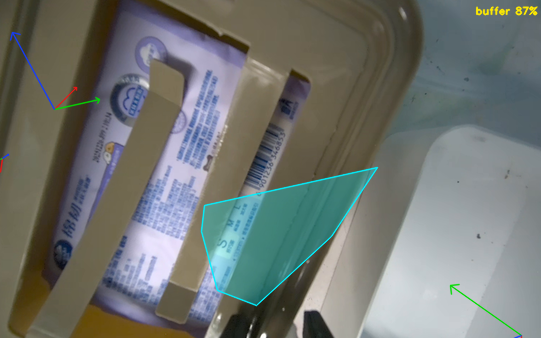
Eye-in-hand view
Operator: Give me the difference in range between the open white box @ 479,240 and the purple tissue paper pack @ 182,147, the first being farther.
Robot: ~93 mm.
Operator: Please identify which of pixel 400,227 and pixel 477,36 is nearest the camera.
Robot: Pixel 400,227.
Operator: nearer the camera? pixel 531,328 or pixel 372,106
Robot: Pixel 372,106.
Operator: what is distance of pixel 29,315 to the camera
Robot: ~99 mm.
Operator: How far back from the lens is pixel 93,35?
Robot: ~87 mm.
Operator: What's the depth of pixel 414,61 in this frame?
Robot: ~85 mm.
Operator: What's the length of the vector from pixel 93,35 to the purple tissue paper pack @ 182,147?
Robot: ~46 mm.
